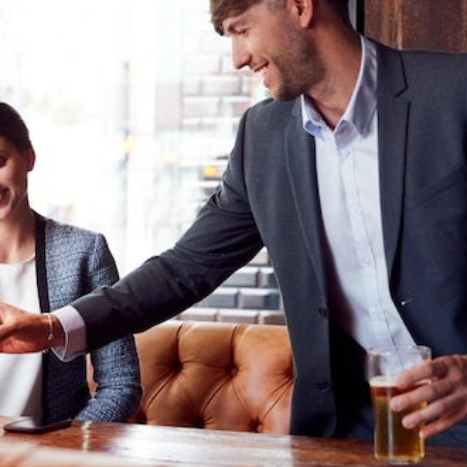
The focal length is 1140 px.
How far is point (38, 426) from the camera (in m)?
2.133
